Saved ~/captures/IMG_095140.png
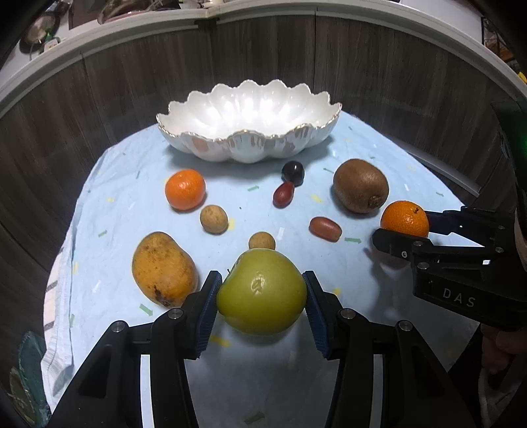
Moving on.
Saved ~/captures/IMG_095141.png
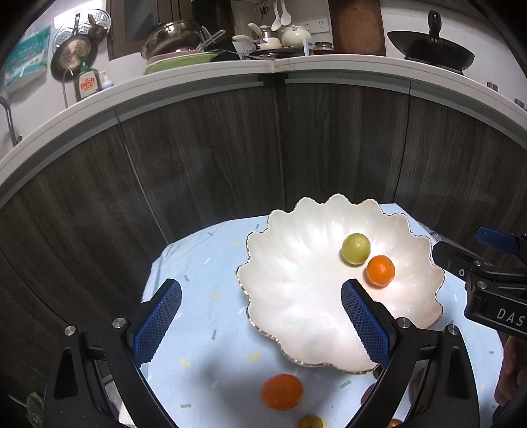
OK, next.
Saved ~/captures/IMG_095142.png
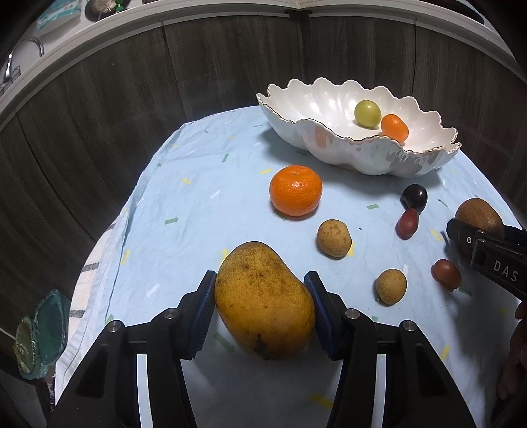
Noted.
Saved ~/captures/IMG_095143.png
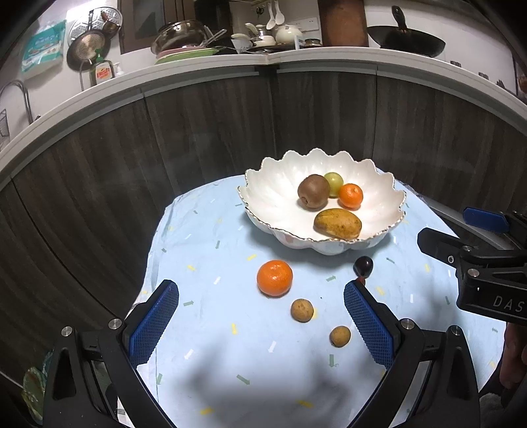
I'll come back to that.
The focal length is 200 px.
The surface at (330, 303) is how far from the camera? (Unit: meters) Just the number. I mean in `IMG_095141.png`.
0.257
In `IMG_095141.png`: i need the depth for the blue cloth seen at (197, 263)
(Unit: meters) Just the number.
0.343
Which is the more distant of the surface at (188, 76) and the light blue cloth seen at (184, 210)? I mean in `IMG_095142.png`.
surface at (188, 76)
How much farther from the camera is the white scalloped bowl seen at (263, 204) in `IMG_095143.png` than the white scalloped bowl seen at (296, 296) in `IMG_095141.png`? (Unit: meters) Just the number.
0.096
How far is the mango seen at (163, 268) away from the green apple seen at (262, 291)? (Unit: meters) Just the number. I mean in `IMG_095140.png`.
0.077
